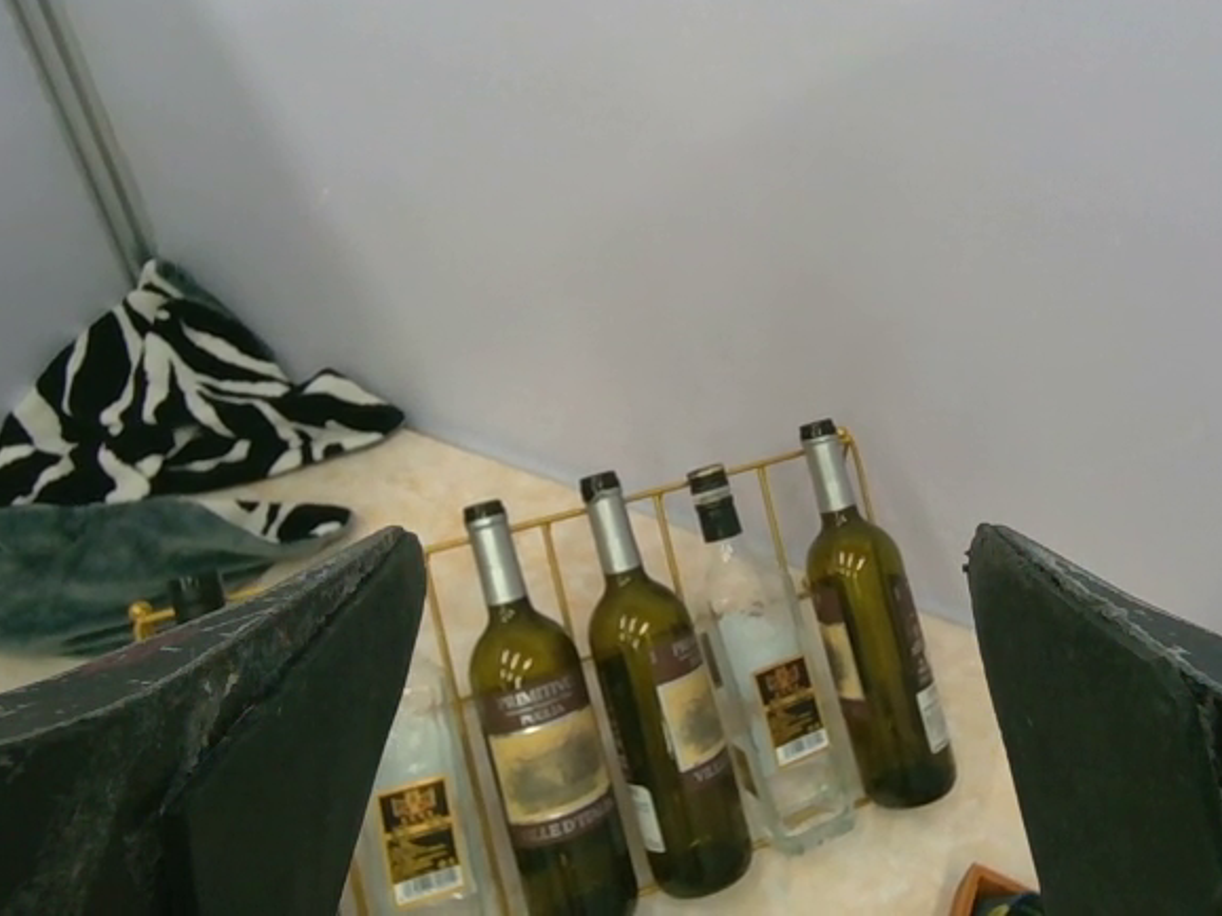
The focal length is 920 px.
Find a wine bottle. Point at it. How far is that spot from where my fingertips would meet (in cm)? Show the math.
Where the fingertips would meet: at (696, 542), depth ≈ 14.9 cm
Wine bottle: at (866, 611), depth ≈ 67.2 cm
Ahead = object depth − fingertip depth = 67.2 − 14.9 = 52.3 cm
Right of the fingertips ≈ 11.1 cm
Down from the fingertips ≈ 12.3 cm
Distance = √(ahead² + right² + down²) = √(52.3² + 11.1² + 12.3²) = 54.9 cm
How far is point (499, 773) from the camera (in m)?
0.587
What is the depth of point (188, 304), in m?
0.963
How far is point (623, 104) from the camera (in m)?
0.676
